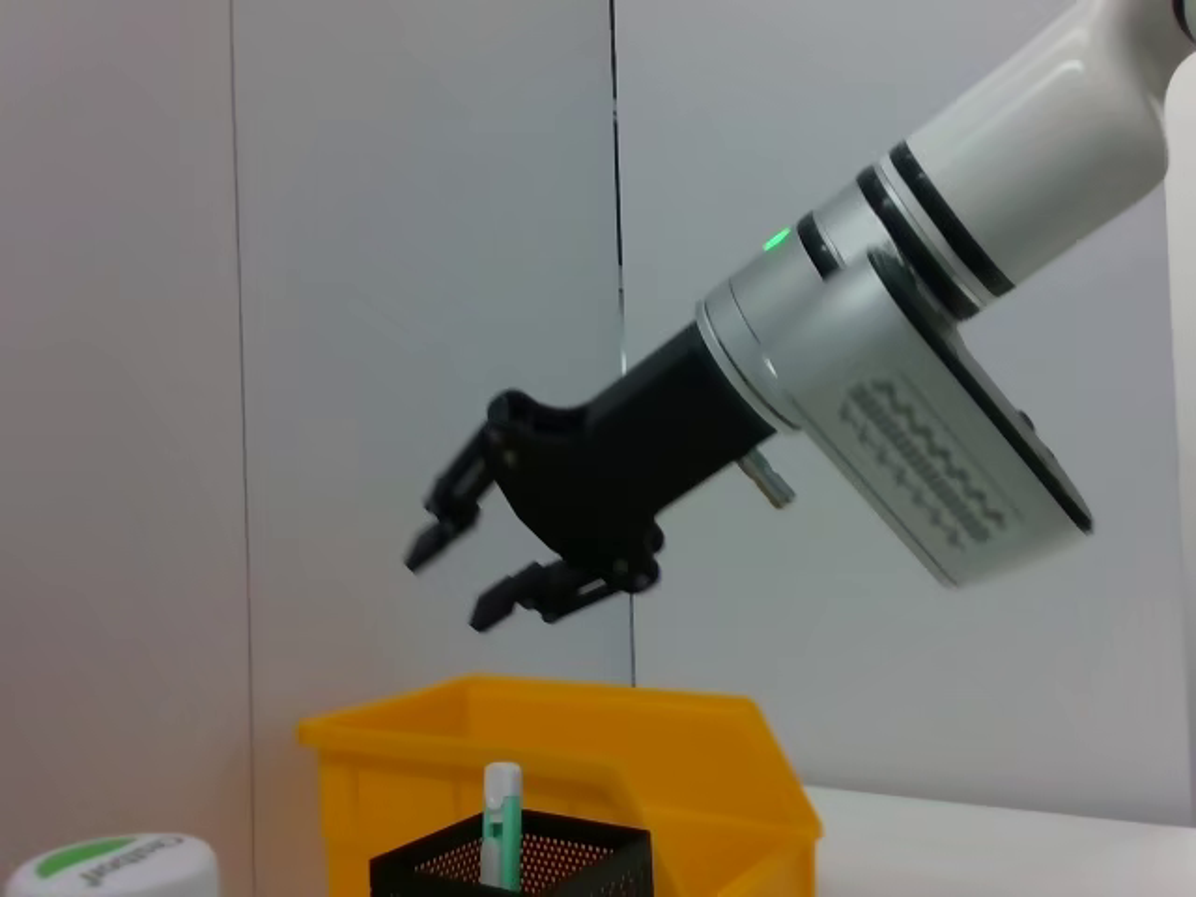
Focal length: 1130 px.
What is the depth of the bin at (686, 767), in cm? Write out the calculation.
Real size ~ 23.3 cm
Opposite edges: (320, 786), (798, 786)
Apparent size = 798 - 320 = 478 px
Depth = focal length * real size / apparent size = 1130 * 23.3 / 478 = 55.1 cm
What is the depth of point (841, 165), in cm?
85.9
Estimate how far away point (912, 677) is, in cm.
83.9
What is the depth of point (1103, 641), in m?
0.781
